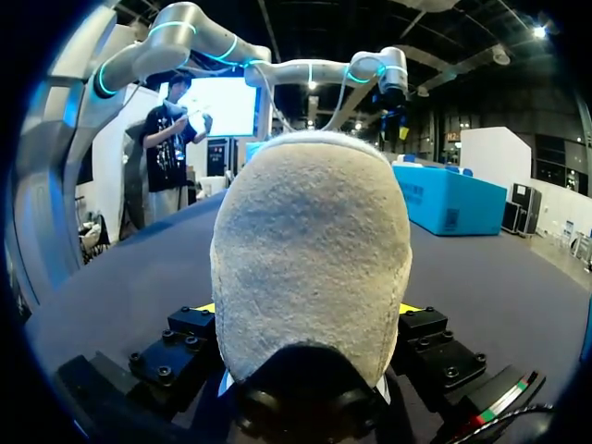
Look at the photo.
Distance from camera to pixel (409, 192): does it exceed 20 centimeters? yep
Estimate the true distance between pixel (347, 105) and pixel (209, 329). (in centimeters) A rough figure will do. 681 centimeters
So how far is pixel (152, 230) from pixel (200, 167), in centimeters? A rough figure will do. 477 centimeters
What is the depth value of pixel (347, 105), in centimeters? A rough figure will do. 540 centimeters
